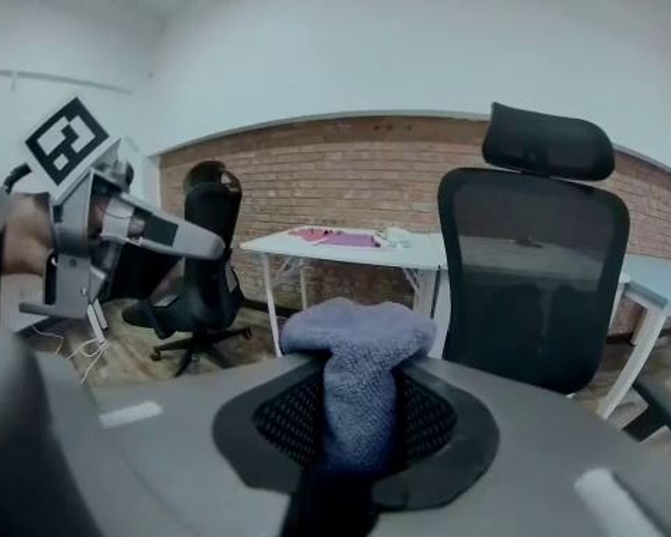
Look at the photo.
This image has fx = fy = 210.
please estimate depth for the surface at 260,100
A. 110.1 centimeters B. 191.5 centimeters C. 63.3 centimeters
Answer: A.
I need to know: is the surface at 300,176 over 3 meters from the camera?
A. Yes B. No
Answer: B.
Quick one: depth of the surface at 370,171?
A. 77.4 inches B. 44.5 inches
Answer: B.
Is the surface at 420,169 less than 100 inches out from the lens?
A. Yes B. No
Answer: A.
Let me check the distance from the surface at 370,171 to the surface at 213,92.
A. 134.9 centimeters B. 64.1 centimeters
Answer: A.
